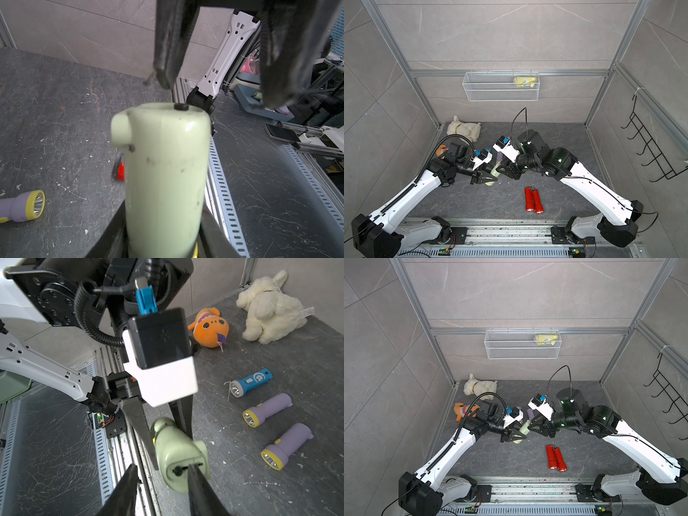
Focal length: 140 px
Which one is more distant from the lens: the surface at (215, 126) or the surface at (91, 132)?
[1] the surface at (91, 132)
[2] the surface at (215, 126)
2
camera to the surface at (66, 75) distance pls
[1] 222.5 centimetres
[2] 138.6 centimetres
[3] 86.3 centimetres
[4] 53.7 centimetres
4
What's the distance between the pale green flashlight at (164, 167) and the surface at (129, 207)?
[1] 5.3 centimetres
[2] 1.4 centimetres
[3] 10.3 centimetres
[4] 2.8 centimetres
4
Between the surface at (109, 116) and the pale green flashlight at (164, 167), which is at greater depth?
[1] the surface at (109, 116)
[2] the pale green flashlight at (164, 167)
1
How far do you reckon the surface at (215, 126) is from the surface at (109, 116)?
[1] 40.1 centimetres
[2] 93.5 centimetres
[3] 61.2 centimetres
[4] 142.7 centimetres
1
